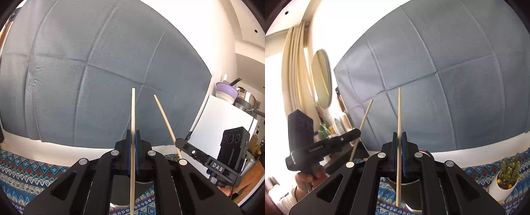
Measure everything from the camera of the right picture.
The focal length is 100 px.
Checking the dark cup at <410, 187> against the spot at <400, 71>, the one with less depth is the dark cup at <410, 187>.
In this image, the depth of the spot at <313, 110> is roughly 35.4 inches.
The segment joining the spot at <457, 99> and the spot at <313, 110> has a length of 52.1 inches.
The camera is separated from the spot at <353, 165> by 2.5 inches.
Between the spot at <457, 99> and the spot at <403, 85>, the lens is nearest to the spot at <457, 99>.
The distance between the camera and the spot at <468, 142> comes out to 11.7 inches.
